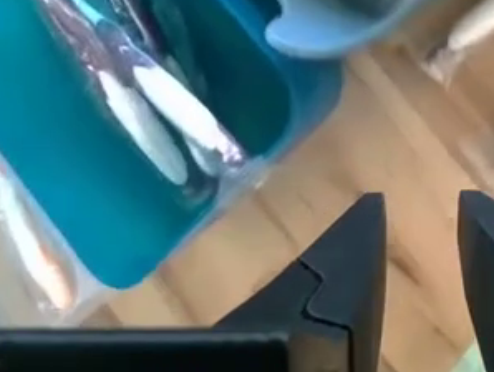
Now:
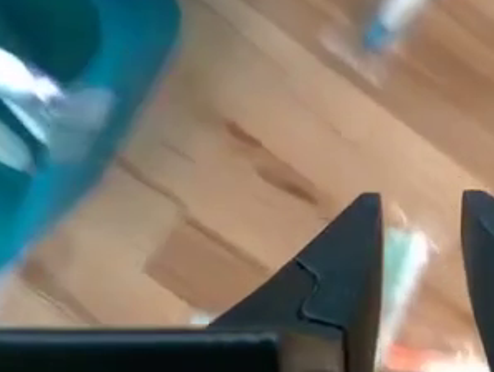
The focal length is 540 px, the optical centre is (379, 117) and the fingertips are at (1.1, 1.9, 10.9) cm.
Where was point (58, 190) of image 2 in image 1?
[209, 217]
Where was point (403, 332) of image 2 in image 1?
out of view
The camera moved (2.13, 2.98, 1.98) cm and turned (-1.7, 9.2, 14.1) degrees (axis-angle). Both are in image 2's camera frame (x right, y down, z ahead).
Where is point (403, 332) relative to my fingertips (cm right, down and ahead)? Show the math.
Same point in image 1: out of view, so can't triangulate
Estimated depth ≈ 23.3 cm
Right of the camera = (x - centre x) · depth / focal length = (403 - 379) · 23.3 / 540 = 1.0 cm
Down from the camera = (y - centre y) · depth / focal length = (332 - 117) · 23.3 / 540 = 9.3 cm
From the fingertips = (right, down, depth) - fingertips = (1.0, 9.3, 23.3) - (1.1, 1.9, 10.9) = (-0.1, 7.4, 12.4) cm
Is that point where the fingertips would close? no
